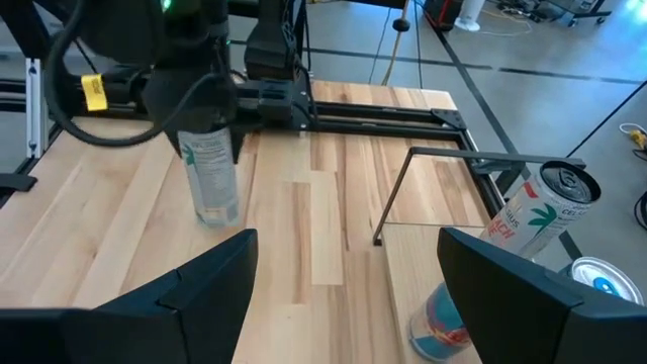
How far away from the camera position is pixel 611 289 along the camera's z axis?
0.850 ft

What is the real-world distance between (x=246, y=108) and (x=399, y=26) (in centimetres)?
105.4

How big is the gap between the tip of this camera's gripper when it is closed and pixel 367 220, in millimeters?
399

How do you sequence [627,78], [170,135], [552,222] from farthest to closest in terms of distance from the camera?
[627,78]
[170,135]
[552,222]

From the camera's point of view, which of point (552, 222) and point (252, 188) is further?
point (252, 188)

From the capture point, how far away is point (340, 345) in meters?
0.38

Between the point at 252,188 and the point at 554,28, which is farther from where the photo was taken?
the point at 554,28

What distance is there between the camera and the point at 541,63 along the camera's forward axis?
2.94 metres

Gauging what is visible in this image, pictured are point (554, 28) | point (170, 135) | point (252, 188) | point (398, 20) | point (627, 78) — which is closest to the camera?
point (170, 135)

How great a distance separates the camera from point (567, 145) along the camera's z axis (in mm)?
2156

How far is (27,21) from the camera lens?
465 millimetres

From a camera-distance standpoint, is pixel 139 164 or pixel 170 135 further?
pixel 139 164

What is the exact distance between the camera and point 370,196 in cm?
53.5

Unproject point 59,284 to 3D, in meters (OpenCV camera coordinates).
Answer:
(-0.312, 0.120, 0.388)

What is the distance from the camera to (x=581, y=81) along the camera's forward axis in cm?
281.0

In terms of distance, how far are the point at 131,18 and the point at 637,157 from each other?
9.525 feet

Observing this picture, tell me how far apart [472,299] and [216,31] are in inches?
10.53

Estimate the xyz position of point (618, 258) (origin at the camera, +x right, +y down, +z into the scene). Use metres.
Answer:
(1.417, 0.352, 1.544)

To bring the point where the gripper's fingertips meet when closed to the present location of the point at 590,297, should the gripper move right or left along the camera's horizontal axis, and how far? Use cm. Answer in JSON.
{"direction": "right", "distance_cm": 4.1}

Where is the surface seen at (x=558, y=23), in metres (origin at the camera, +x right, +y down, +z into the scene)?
(2.690, -1.810, 3.662)

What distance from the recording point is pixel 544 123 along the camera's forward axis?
2299 millimetres

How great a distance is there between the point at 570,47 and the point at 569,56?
9.58 inches

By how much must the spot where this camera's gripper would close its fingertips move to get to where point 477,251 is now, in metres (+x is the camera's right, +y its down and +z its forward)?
(0.031, -0.001, -0.024)

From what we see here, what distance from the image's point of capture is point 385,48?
2843 mm

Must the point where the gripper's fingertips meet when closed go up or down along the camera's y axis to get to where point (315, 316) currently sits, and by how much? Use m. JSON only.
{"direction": "down", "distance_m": 0.142}

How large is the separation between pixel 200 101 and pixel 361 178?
1.116 feet

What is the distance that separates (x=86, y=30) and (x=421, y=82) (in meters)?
2.55
